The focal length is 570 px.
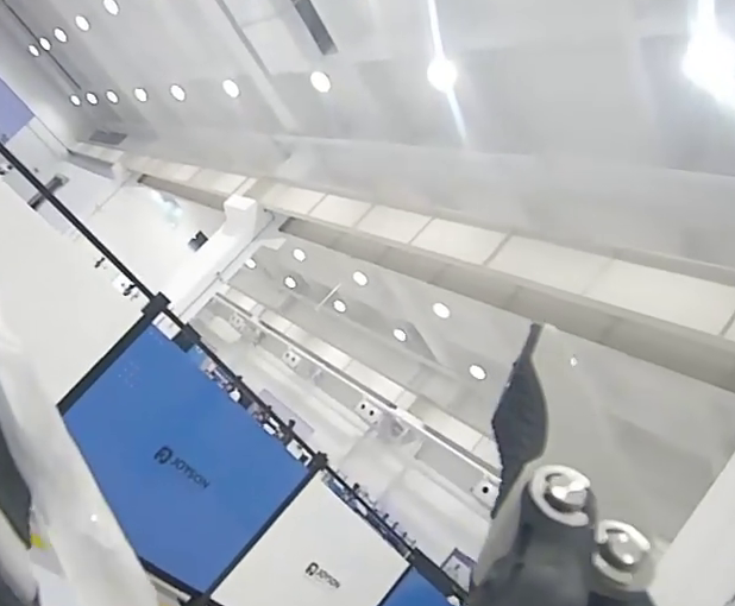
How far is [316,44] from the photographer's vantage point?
7422 mm

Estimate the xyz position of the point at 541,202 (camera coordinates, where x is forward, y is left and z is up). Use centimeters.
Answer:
(742.9, -206.3, 121.8)

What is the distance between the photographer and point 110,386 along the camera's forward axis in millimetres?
2411

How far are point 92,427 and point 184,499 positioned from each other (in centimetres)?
69.5

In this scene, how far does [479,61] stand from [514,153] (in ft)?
3.85

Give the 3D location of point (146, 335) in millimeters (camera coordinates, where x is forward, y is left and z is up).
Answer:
(2464, 990, -150)

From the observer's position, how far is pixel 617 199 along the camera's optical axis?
274.86 inches

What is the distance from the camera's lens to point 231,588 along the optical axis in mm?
3201

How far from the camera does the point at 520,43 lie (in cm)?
635.8

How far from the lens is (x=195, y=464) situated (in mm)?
2819

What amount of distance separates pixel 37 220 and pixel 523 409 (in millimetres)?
2340

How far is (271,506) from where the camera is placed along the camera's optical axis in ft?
10.53

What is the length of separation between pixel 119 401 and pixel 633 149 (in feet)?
19.74

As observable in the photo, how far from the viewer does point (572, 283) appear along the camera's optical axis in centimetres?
701.0

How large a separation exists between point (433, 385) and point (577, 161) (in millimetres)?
3153

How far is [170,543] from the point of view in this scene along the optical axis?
285.9 cm

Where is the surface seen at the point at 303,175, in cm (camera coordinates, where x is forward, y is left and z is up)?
(827.7, 90.5, 186.3)
